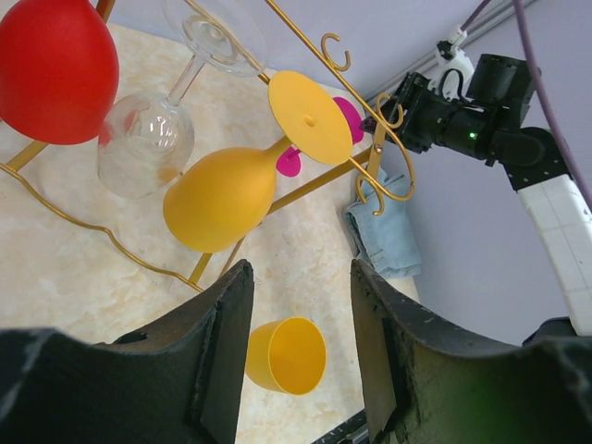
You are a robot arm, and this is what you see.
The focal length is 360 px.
(1) Determine the axial distance between the fingertips and the gold rack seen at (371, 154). Use cm.
Solution: 16.0
(2) what sideways move puts the gripper in line with the gold rack in cm? Use signs: + is left.
Solution: -5.7
